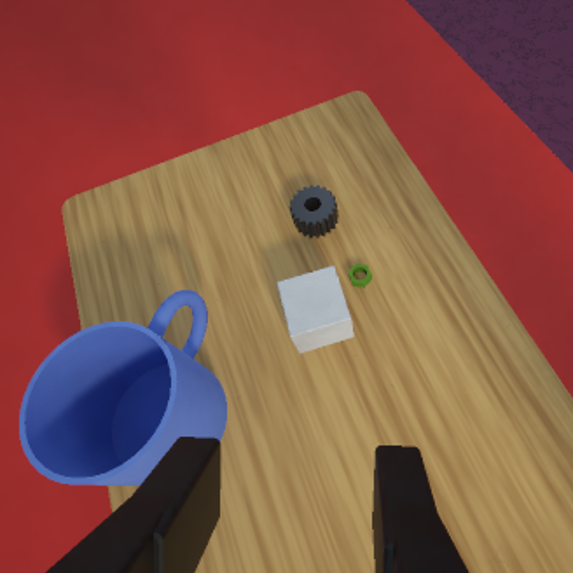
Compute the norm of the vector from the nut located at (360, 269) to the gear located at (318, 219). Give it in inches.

roughly 2.0 in

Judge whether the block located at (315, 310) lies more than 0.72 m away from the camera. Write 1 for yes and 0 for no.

0

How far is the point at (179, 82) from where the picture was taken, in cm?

roughly 47.3 cm

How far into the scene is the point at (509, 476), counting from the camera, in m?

roughly 0.271 m

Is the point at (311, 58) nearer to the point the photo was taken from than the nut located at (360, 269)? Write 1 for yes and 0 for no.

0

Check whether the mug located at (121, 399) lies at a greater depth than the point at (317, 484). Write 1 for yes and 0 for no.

1

